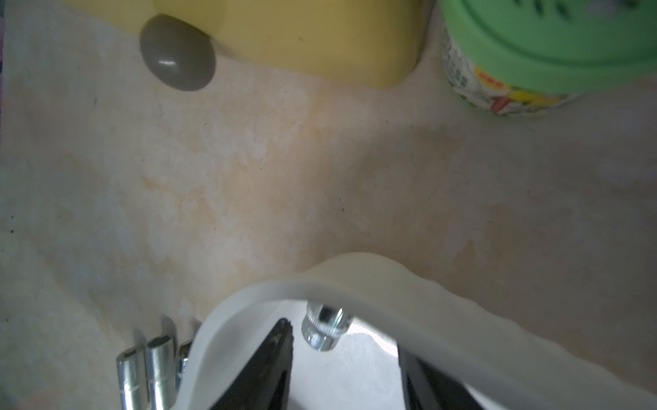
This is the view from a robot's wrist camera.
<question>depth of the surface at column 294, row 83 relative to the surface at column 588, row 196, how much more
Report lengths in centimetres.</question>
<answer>3.5</answer>
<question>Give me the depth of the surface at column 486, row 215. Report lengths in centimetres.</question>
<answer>10.0</answer>
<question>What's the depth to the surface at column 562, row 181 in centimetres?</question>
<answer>9.1</answer>
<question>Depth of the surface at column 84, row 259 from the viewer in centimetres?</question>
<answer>20.2</answer>
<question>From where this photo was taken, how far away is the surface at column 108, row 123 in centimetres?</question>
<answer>17.7</answer>
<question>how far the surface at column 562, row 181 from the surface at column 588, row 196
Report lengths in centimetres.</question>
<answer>1.0</answer>
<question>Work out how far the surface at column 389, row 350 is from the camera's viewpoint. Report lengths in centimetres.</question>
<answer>11.6</answer>
